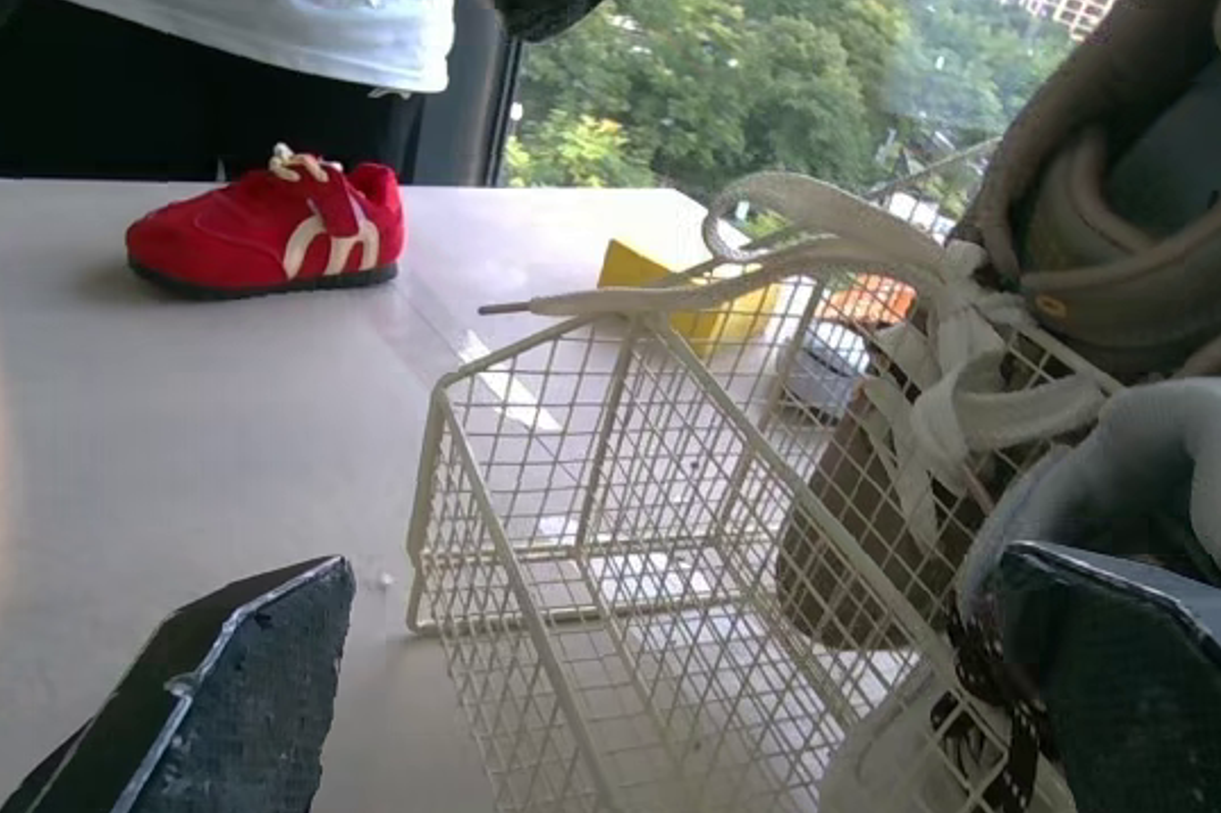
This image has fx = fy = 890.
Imagine looking back at the camera from the far side of the scene. Would the small red shoe at pixel <298, 225> be on your left or right compared to the white shoe at pixel <899, 777>?
Right.
Adding atmospheric haze in post, where far objects fade toward gray, which of the small red shoe at pixel <298, 225> or the white shoe at pixel <899, 777> would fade more toward gray?
The small red shoe.
If the small red shoe at pixel <298, 225> slid steadily rightward across the picture while the white shoe at pixel <899, 777> stayed put, would their side-to-side gap shrink at first?
Yes.
If a function returns true when its first argument is farther from the camera, does `check(the white shoe at pixel <899, 777>, the small red shoe at pixel <298, 225>)` return true?
No.
